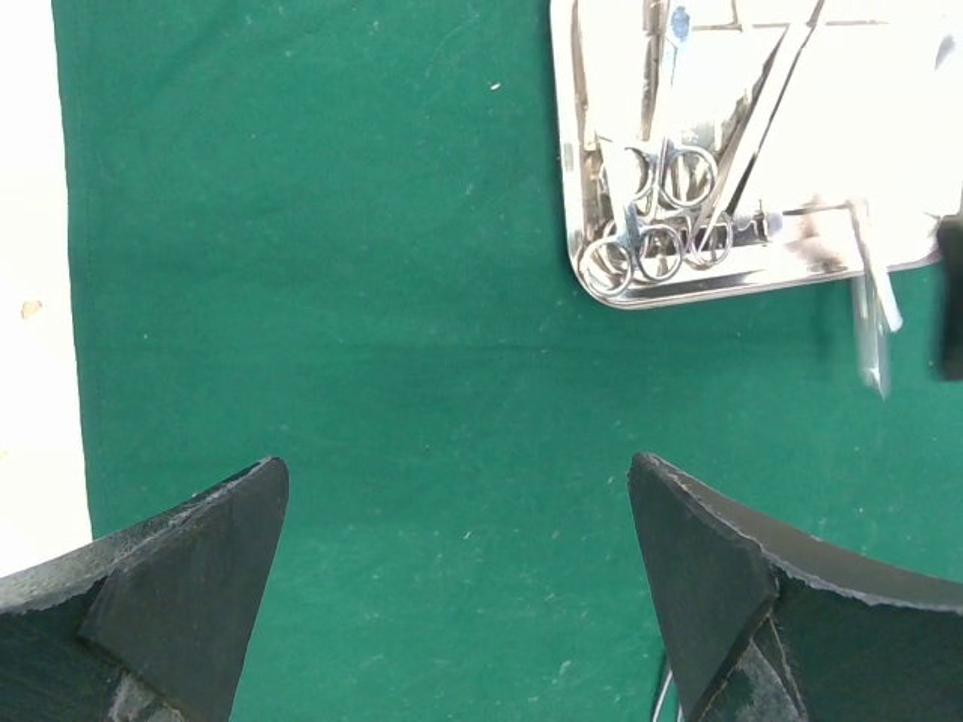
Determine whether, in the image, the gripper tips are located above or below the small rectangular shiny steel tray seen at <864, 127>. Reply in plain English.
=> In the image, the gripper tips are below the small rectangular shiny steel tray seen at <864, 127>.
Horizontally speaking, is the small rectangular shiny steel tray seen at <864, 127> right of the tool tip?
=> yes
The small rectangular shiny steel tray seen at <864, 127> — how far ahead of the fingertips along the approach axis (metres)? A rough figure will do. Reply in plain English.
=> Along the tool axis, the small rectangular shiny steel tray seen at <864, 127> sits beyond the tool tip by 0.22m.
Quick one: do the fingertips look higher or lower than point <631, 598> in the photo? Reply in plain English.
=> The fingertips are higher in the photo.
